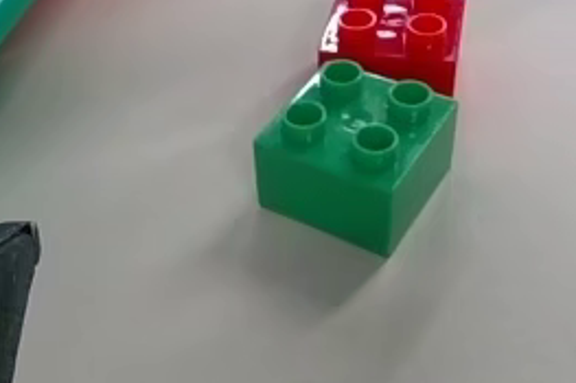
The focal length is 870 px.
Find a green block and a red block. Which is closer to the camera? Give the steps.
Green block: pixel (353, 156), depth ≈ 17.2 cm
Red block: pixel (404, 31), depth ≈ 20.3 cm
Compare the depths: 17.2 < 20.3
Closer to the camera: green block
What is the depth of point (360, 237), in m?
0.18
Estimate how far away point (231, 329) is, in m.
0.17
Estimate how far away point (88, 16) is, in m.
0.24
